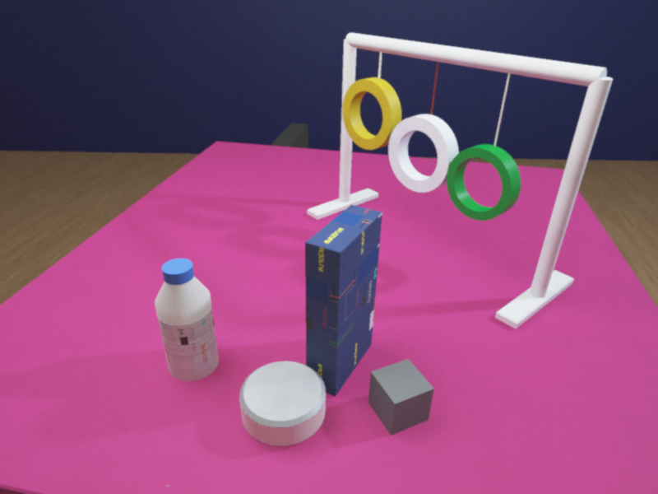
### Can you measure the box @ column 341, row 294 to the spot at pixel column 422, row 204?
It's about 53.4 centimeters.

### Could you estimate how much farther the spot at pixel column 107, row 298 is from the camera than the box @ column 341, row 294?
About 20.5 centimeters.

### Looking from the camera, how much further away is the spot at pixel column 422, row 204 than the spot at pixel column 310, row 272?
Approximately 49.0 centimeters.

